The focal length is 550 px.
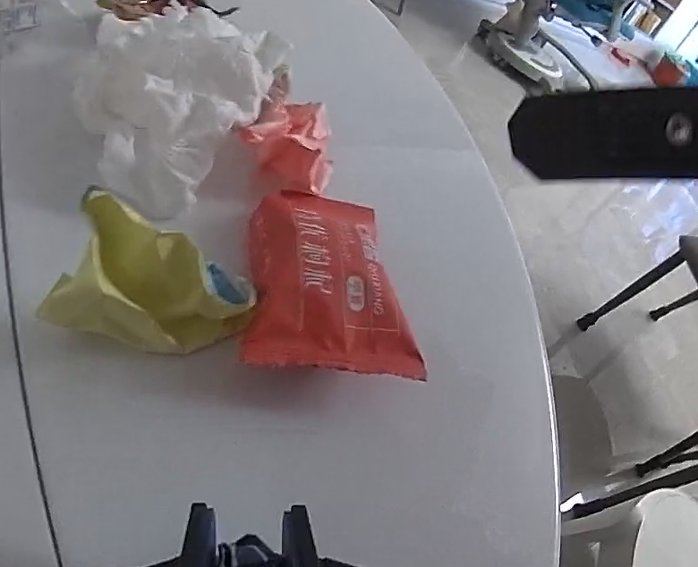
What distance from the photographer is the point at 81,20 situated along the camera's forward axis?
24.4 cm

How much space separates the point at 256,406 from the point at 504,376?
0.099 meters

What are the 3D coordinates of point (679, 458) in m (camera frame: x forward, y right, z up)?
(1.262, 0.927, -0.408)

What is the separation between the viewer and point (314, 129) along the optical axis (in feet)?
0.694

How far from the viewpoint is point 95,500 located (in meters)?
0.126

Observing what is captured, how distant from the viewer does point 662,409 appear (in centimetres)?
143.7

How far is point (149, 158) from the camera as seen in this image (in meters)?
0.175

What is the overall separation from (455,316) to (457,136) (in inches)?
4.75

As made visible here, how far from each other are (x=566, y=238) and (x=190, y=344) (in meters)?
1.666

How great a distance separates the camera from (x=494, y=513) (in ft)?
0.562

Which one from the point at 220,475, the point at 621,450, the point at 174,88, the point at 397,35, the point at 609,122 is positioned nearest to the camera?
the point at 609,122

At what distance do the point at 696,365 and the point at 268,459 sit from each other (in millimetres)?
1980

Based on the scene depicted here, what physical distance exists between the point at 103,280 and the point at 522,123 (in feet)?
0.355

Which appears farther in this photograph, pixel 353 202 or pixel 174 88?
pixel 353 202

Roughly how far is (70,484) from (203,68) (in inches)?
5.80

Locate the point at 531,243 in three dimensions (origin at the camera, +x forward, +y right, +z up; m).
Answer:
(1.532, 0.524, 0.130)

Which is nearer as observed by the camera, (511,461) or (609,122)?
(609,122)

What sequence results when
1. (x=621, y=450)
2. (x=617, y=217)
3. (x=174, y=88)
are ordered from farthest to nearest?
(x=617, y=217), (x=621, y=450), (x=174, y=88)

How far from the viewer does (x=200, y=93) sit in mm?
183

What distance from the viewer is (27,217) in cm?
16.6

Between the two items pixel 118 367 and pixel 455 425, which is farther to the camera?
pixel 455 425

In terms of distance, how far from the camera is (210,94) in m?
0.185

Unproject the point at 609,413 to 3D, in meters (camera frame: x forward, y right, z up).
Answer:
(1.315, 0.699, -0.301)
